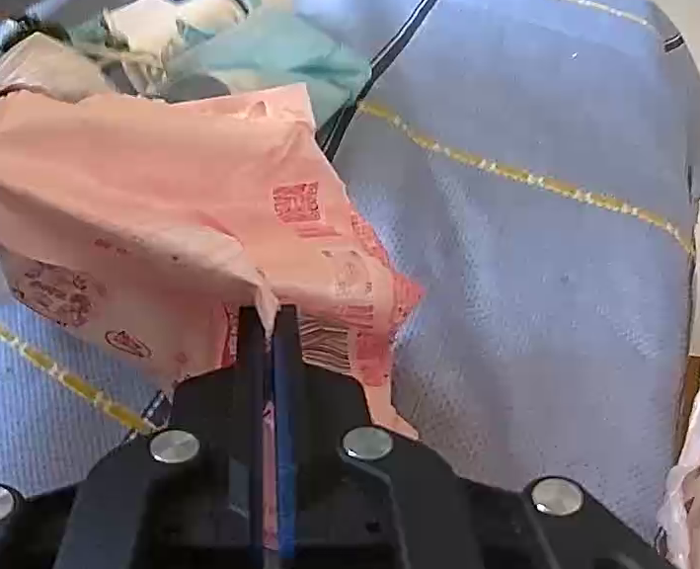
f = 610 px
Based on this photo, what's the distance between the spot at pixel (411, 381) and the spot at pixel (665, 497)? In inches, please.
3.4 inches
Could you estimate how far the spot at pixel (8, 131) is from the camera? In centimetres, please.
10.4 centimetres
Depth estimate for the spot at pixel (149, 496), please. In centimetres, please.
7.1 centimetres
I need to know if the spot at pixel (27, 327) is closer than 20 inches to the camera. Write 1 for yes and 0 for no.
1
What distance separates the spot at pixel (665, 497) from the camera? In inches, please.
5.9 inches
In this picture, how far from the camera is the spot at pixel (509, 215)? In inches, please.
9.0 inches
